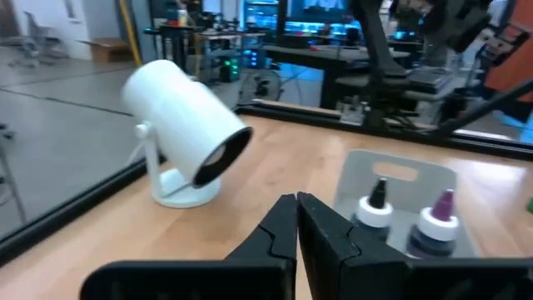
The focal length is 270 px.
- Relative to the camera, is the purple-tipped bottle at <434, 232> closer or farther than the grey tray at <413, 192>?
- Closer.
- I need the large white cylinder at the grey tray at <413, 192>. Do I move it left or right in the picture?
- Right.
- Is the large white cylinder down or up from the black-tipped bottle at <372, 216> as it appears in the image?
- Up.
